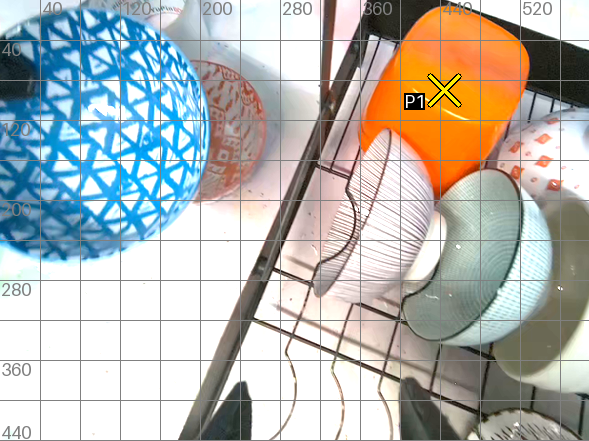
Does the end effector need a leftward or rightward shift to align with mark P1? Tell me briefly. Hmm, right.
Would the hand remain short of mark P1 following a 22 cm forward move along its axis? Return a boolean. false
